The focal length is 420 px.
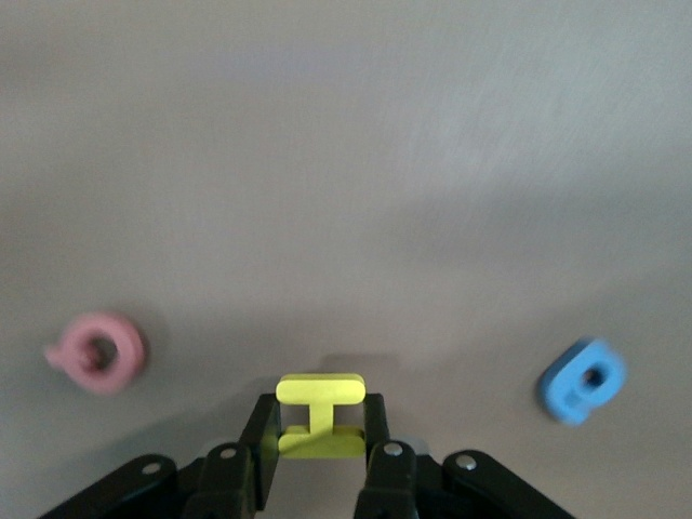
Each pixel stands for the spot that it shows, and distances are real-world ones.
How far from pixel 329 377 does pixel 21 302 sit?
146 millimetres

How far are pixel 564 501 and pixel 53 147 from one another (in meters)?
0.275

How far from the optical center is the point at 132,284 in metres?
0.184

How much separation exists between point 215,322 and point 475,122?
0.141 metres

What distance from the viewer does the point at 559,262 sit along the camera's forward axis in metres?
0.180

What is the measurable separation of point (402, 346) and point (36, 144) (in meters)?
0.182

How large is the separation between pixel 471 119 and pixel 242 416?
0.164 metres

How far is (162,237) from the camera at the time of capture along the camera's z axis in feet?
0.596

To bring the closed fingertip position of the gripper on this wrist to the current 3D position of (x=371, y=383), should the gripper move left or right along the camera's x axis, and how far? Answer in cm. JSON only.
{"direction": "right", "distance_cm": 2.1}

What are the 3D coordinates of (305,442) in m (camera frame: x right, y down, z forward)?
(-0.015, 0.065, 0.149)

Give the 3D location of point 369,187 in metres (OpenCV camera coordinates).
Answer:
(0.009, -0.031, 0.178)

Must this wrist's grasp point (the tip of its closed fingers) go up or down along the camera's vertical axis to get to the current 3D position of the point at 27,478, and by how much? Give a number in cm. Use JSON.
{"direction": "down", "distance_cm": 4.0}

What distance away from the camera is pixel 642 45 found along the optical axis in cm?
17.3

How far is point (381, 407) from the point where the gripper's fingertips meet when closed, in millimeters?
31

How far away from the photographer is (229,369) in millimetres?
185

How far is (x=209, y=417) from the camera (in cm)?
18.7

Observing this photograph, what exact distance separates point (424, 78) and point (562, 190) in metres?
0.076

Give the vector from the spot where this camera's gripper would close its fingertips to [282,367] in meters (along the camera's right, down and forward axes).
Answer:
(-0.018, -0.013, 0.021)

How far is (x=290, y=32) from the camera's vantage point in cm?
17.4

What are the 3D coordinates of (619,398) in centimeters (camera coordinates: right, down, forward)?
(12.0, 6.1, 18.4)

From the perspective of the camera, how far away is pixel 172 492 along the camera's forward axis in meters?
0.106

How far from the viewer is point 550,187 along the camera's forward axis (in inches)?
6.97
